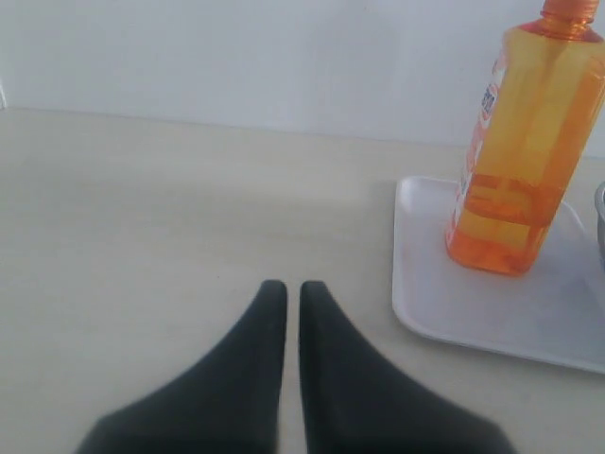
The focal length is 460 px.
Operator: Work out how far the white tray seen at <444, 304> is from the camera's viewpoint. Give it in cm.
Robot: 38.6
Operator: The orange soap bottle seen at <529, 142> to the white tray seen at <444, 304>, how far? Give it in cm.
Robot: 14.3
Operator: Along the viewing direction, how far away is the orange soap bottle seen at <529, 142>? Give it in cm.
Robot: 34.2
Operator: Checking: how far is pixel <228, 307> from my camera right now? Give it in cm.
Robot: 36.8
